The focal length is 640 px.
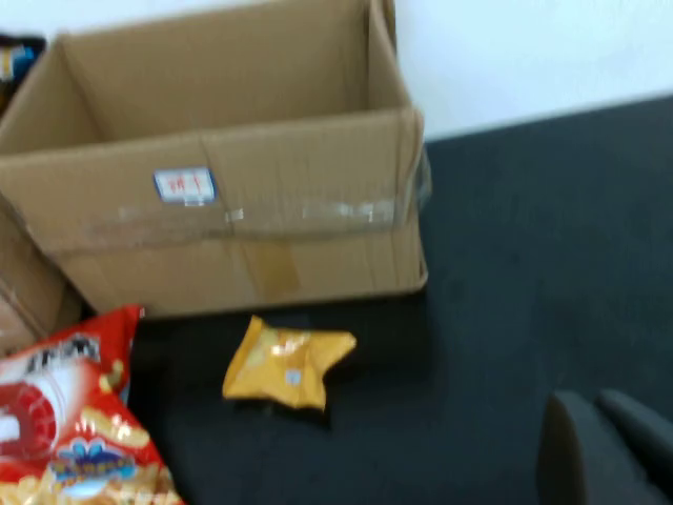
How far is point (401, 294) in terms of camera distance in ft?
1.746

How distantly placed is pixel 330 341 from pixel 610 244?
254 millimetres

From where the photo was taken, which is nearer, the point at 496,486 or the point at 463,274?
the point at 496,486

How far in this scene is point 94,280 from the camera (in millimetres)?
506

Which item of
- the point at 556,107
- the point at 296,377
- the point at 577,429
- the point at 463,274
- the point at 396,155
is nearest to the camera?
the point at 577,429

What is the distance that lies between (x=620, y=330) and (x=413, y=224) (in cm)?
17.7

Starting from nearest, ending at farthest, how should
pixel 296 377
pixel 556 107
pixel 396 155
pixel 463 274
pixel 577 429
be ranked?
pixel 577 429, pixel 396 155, pixel 296 377, pixel 463 274, pixel 556 107

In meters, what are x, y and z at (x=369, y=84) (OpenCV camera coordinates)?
(0.030, -0.158, 0.555)

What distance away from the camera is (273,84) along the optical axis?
0.570 m

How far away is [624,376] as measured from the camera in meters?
0.456

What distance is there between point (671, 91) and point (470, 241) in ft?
1.002

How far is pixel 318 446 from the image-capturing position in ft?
1.474

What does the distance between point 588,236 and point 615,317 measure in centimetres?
8.8

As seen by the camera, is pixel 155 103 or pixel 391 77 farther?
pixel 155 103

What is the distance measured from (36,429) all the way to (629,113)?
1.998 ft

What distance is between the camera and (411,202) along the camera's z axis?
438mm

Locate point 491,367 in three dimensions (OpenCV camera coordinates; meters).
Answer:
(0.116, 0.075, 0.475)

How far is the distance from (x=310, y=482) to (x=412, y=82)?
1.292 feet

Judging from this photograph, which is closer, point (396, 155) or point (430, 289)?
point (396, 155)

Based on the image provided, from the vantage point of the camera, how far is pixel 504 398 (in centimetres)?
45.6

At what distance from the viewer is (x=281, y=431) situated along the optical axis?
1.513ft

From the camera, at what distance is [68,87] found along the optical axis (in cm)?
53.7

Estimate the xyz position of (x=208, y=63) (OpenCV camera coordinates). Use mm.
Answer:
(-108, -174, 551)
